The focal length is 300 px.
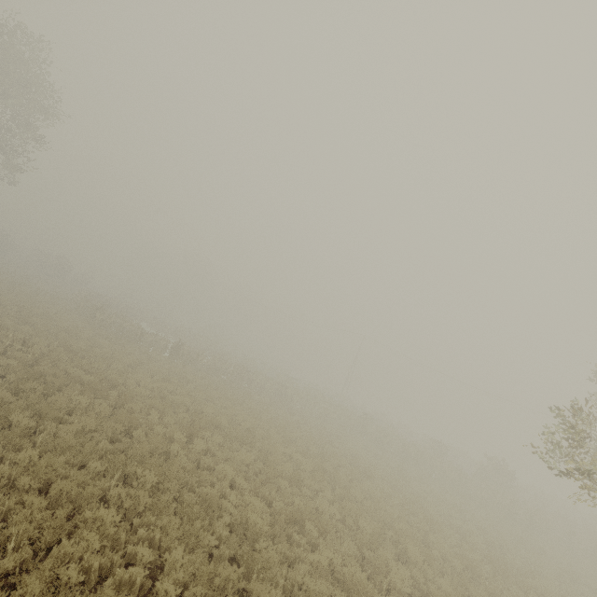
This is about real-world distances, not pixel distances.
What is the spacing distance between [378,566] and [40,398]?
38.1 feet

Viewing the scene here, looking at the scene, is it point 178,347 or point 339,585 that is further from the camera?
point 178,347

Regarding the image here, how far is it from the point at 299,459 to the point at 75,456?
9.13 metres

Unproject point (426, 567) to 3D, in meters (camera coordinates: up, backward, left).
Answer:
(-8.38, -9.30, -3.99)

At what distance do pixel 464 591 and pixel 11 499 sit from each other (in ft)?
41.5

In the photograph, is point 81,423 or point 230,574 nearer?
point 230,574

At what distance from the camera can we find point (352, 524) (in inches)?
399

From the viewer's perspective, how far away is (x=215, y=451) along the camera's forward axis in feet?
38.2

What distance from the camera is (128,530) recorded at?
20.9 ft

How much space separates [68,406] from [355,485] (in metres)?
12.2

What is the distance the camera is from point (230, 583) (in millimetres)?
5629

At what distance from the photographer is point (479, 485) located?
26.5 meters

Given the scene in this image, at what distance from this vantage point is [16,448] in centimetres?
711

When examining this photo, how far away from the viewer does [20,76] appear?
65.9 ft

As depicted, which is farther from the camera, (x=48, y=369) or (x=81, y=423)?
(x=48, y=369)

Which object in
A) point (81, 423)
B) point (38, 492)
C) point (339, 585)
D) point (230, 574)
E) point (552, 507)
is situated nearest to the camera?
point (230, 574)

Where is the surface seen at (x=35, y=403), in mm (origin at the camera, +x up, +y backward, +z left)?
(-3150, -8961, 7883)

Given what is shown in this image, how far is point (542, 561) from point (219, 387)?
66.4 ft

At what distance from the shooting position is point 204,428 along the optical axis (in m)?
13.4

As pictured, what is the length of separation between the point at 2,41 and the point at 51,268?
32704mm

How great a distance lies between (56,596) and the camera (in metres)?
4.55

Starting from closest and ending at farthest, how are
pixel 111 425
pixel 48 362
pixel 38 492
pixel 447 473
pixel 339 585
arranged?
pixel 38 492 → pixel 339 585 → pixel 111 425 → pixel 48 362 → pixel 447 473
